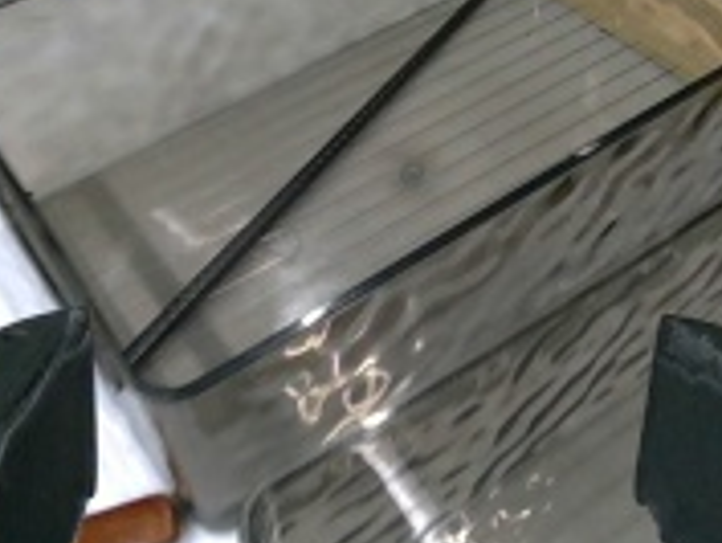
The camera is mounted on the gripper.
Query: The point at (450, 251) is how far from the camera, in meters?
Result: approximately 0.202 m
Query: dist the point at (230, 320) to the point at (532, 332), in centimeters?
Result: approximately 11.9 cm
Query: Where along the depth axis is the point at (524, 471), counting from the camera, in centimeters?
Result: approximately 24.8 cm
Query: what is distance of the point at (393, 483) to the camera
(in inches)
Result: approximately 7.7 in
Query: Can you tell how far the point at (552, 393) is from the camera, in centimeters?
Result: approximately 22.5 cm
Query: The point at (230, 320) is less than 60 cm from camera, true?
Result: yes
